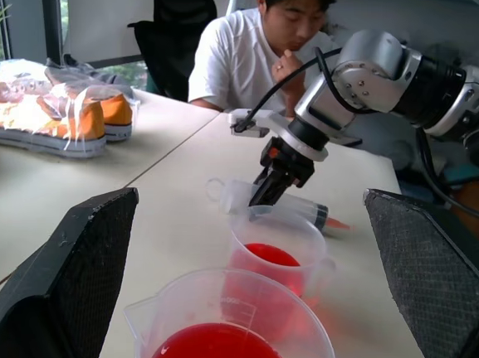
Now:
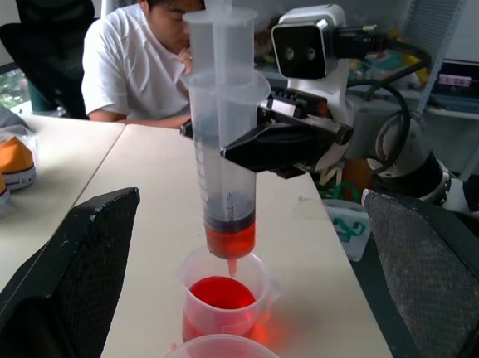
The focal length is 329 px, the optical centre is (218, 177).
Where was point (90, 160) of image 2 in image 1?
[180, 133]
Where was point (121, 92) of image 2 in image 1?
[223, 86]
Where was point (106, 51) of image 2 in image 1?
[218, 47]
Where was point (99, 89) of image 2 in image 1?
[204, 80]
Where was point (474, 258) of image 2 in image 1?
on the gripper
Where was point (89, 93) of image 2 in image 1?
[194, 84]
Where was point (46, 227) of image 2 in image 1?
[126, 176]
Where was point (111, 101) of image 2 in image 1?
[213, 93]
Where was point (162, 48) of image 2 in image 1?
[270, 51]
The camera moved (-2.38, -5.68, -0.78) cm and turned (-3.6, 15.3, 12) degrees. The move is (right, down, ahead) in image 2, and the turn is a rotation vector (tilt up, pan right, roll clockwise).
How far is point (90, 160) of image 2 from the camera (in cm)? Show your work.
In image 1: (180, 133)
Lens distortion: small
With the camera's turn undone = (180, 133) rotated by (3.6, -15.3, -12) degrees = (74, 127)
Parallax in y = 127 - 160 = -33 px
Pixels from centre = 127 - 177 = -50 px
Depth = (focal length * move down - pixels from centre * move ahead) / parallax = (329 * (-5.68) - (-50) * (-0.78)) / (-33) = (-1868.72 - 39) / (-33) = -1907.72 / (-33) = 57.8 cm
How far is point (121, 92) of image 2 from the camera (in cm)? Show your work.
In image 1: (223, 86)
Lens distortion: small
With the camera's turn undone = (223, 86) rotated by (3.6, -15.3, -12) degrees = (110, 70)
Parallax in y = 70 - 92 = -22 px
Pixels from centre = 70 - 177 = -107 px
Depth = (focal length * move down - pixels from centre * move ahead) / parallax = (329 * (-5.68) - (-107) * (-0.78)) / (-22) = (-1868.72 - 83.46) / (-22) = -1952.18 / (-22) = 88.7 cm
